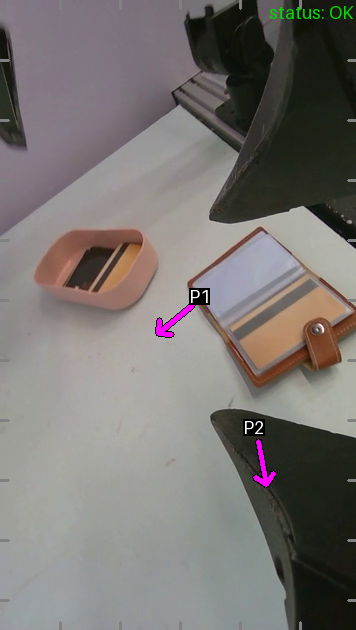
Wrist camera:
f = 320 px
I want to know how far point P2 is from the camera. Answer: 85 mm
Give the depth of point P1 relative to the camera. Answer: 348 mm
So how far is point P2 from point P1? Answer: 268 mm
